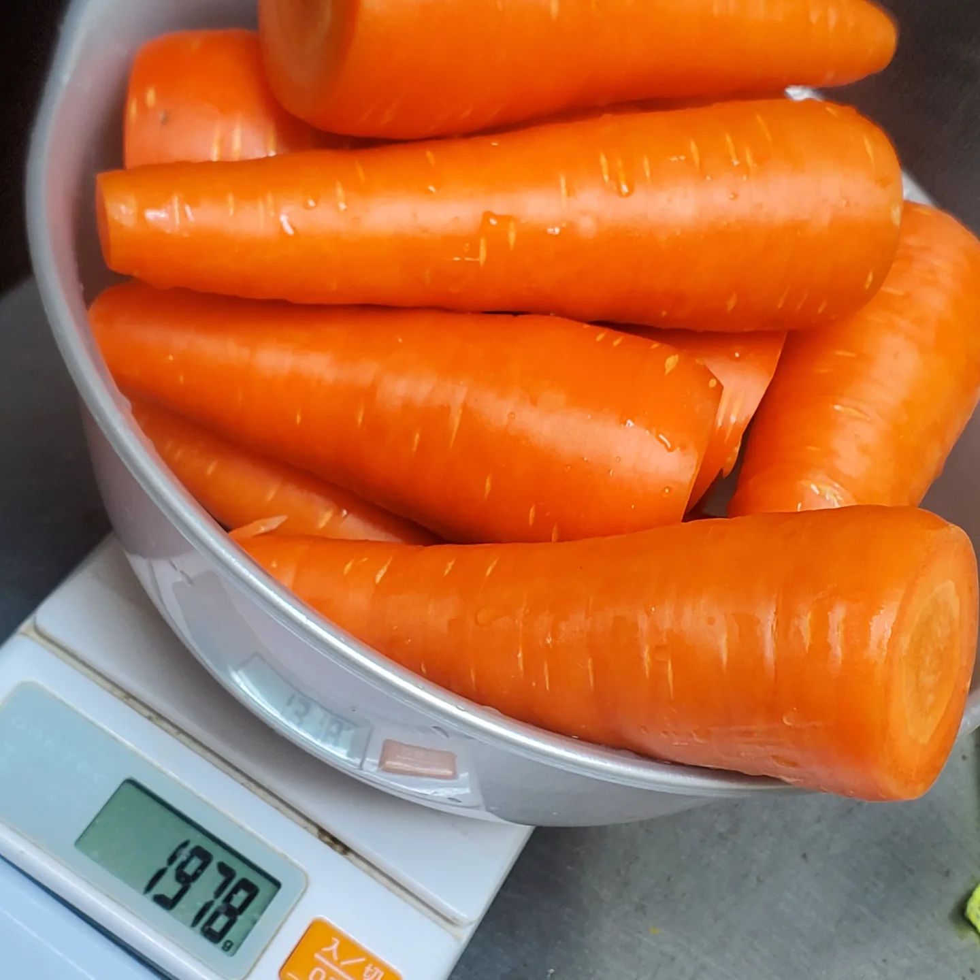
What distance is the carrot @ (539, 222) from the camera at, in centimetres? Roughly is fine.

34 cm or so.

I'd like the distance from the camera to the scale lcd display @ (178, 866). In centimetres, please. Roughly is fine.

The camera is 34 cm from the scale lcd display @ (178, 866).

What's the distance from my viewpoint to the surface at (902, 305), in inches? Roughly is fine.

Approximately 15 in.

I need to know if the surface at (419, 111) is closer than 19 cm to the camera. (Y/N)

N

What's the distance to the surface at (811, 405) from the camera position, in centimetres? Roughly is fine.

Roughly 37 cm from the viewpoint.

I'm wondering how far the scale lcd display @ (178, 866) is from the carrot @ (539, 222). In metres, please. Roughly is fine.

Straight line: 0.17 m.

